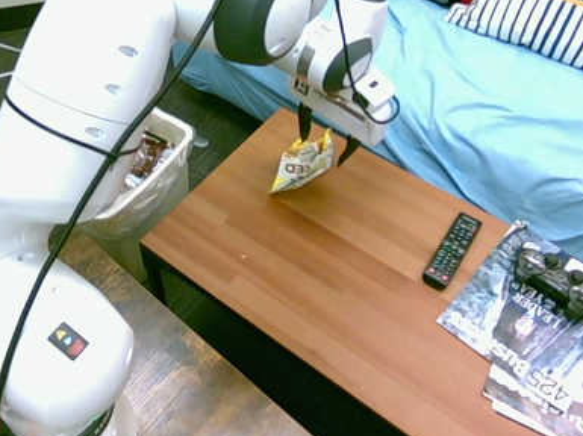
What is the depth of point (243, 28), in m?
0.454
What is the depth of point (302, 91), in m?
1.054
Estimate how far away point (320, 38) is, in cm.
83.3
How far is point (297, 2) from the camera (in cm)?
46.5
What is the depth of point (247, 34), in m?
0.456
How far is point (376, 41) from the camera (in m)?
0.897
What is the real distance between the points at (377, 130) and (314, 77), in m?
0.184
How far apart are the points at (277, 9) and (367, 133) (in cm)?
57.0
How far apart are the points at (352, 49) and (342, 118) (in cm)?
20.5
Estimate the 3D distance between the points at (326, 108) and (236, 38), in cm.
58.9
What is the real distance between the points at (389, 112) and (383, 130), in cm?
3.3
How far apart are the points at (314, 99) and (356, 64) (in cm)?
20.3
